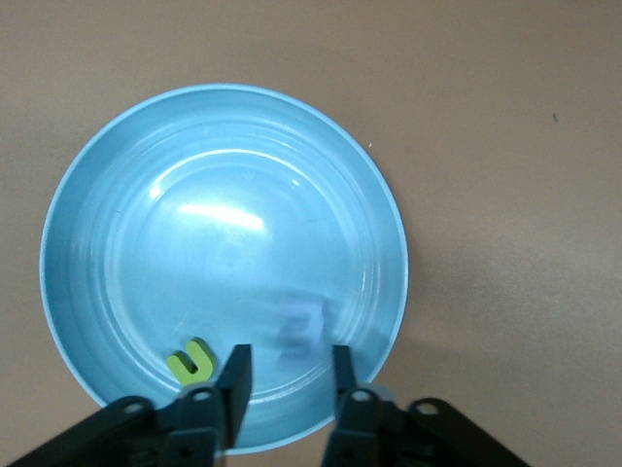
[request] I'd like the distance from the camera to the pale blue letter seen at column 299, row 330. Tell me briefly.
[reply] Around 22.1 centimetres.
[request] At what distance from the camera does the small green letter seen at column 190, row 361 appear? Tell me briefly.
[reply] The small green letter seen at column 190, row 361 sits about 22.4 centimetres away.
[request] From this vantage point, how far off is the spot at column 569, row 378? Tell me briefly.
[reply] It's 22.5 centimetres away.
